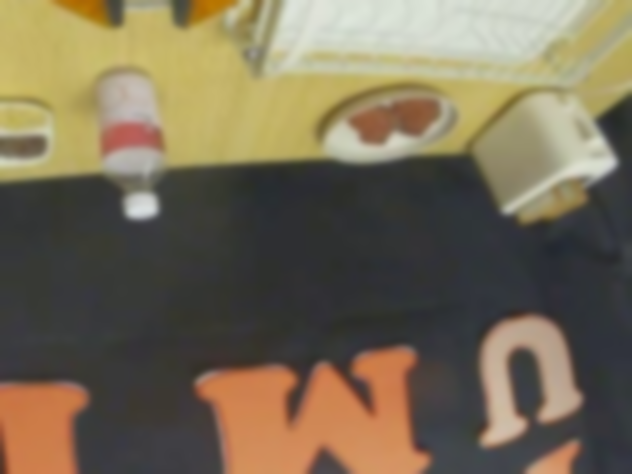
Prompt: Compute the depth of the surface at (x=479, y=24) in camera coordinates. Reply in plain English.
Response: From the viewpoint of this photo, the surface at (x=479, y=24) is 50.2 centimetres away.

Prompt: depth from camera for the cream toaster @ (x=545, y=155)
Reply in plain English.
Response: From where the picture was taken, the cream toaster @ (x=545, y=155) is about 66.7 centimetres away.

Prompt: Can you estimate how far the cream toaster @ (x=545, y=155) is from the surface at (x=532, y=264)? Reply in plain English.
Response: The distance separating the surface at (x=532, y=264) and the cream toaster @ (x=545, y=155) is roughly 28.6 centimetres.

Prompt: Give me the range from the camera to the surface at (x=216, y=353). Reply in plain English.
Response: The depth at the surface at (x=216, y=353) is 66.1 centimetres.

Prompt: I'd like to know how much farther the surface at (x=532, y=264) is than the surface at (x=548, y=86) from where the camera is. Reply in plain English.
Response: The distance from the camera to the surface at (x=532, y=264) exceeds that to the surface at (x=548, y=86) by 20.5 centimetres.

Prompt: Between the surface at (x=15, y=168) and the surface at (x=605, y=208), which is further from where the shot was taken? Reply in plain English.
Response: In terms of distance to the camera, between the surface at (x=605, y=208) and the surface at (x=15, y=168) the larger belongs to the surface at (x=605, y=208).

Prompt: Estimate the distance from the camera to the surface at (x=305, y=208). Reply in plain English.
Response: The surface at (x=305, y=208) appears at a camera distance of 77.4 centimetres.

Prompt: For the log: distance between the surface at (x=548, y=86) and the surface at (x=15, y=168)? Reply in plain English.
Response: From the surface at (x=548, y=86) to the surface at (x=15, y=168) it is 76.1 centimetres.

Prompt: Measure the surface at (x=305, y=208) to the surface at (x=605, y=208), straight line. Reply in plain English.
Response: Taking depth into account, the surface at (x=305, y=208) and the surface at (x=605, y=208) are 68.4 centimetres apart.

